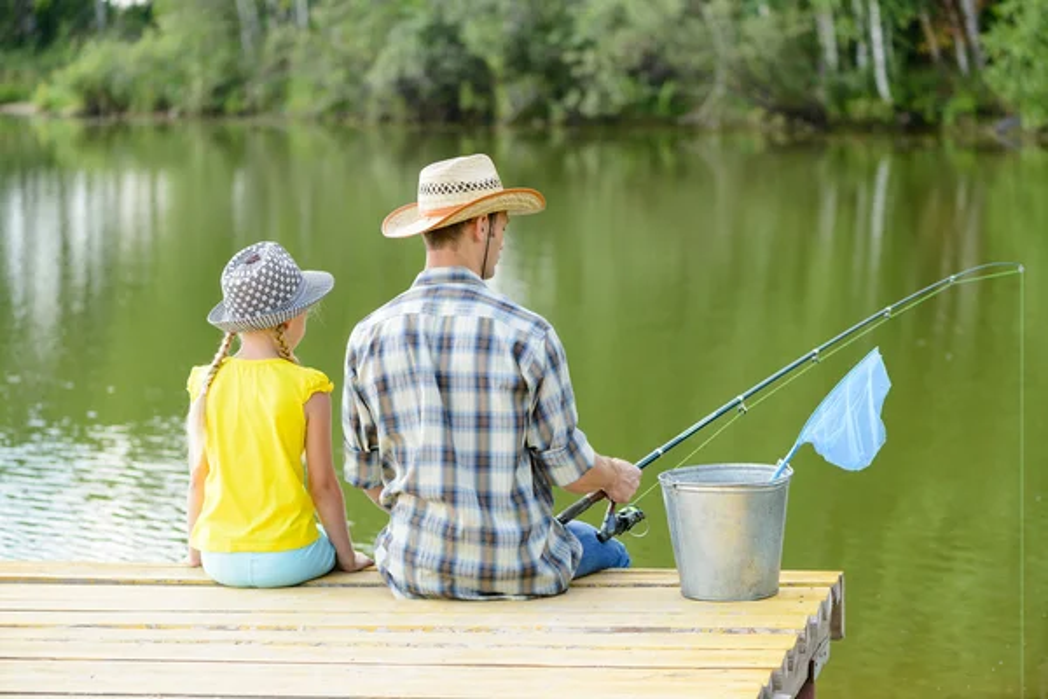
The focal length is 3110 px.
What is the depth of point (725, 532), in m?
5.716
